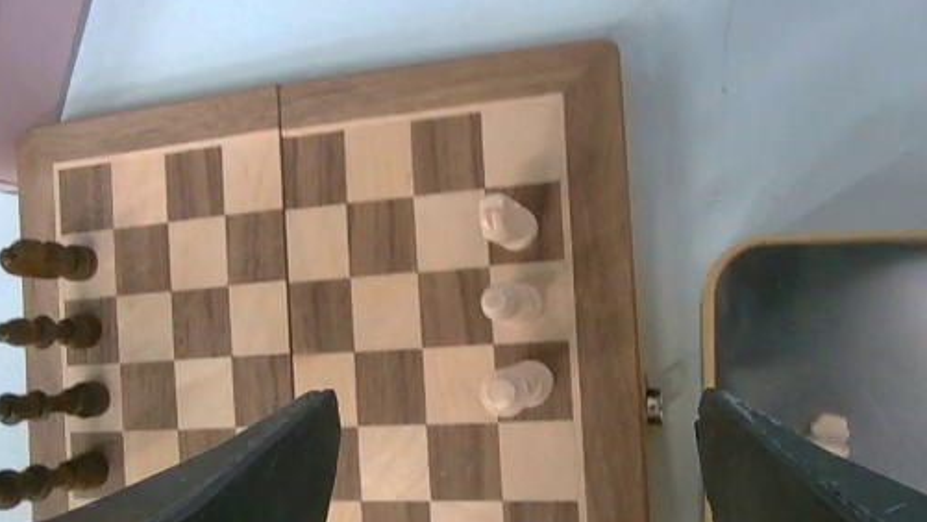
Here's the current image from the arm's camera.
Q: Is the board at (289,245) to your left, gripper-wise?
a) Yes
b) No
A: a
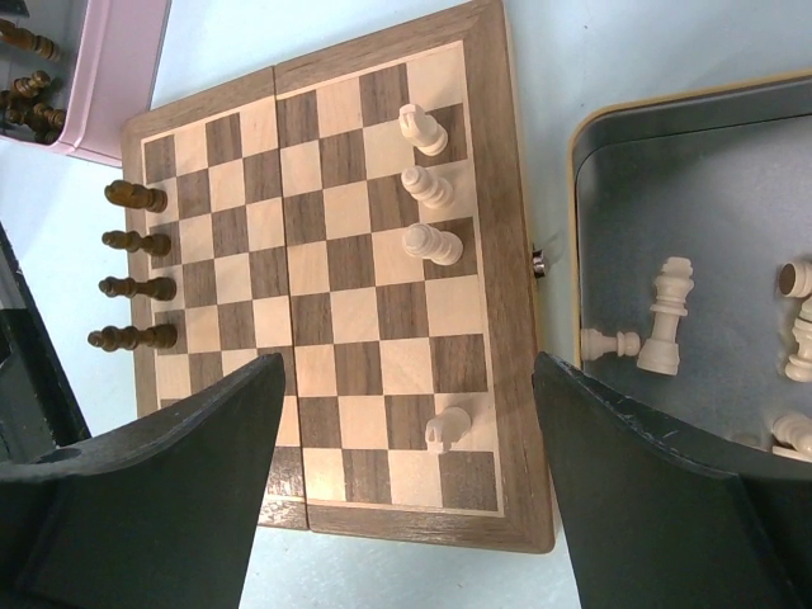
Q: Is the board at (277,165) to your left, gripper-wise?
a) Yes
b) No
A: a
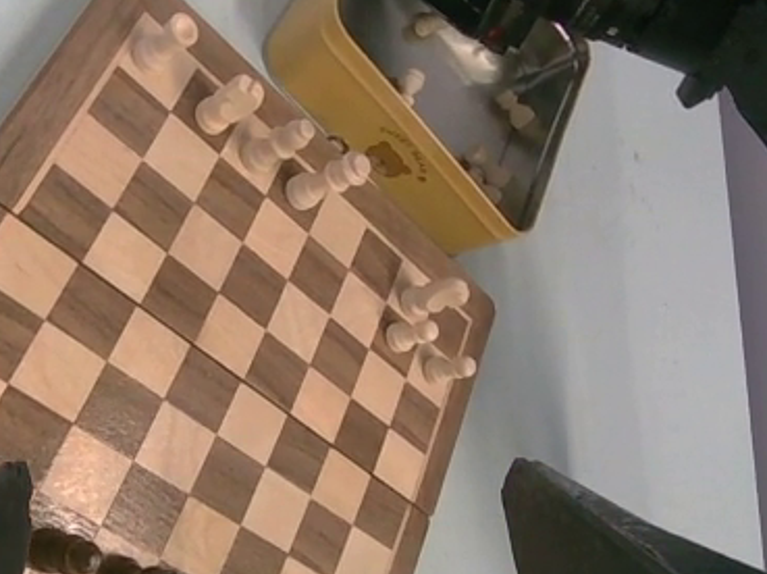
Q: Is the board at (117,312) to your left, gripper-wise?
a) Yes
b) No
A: a
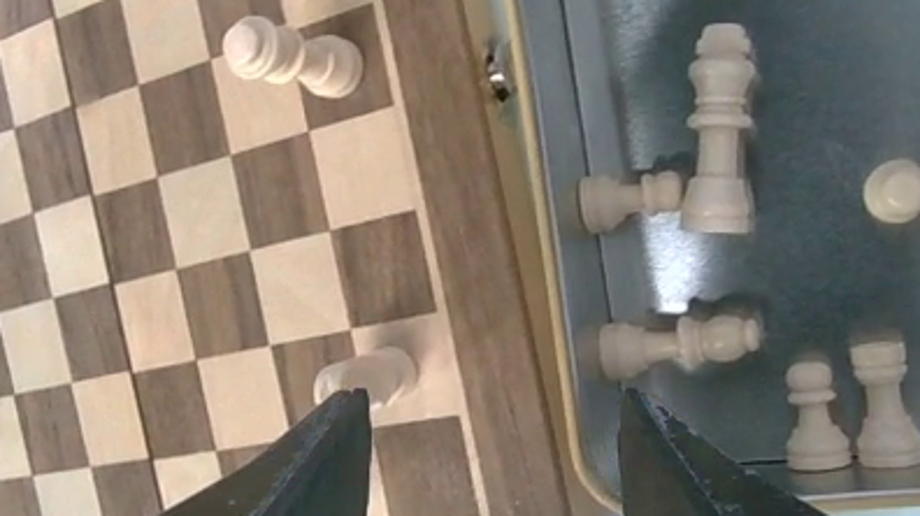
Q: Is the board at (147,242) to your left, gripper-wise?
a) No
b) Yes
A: b
